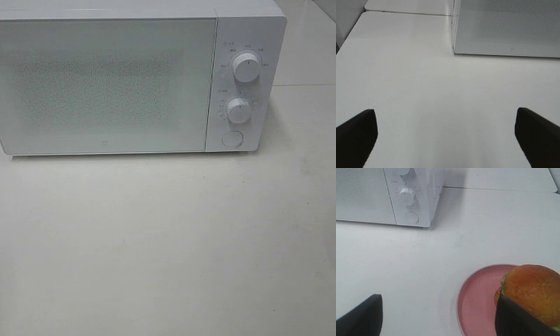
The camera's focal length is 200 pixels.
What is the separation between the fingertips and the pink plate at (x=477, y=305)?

28 cm

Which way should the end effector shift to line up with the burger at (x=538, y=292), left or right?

right

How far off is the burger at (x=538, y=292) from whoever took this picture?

30 cm

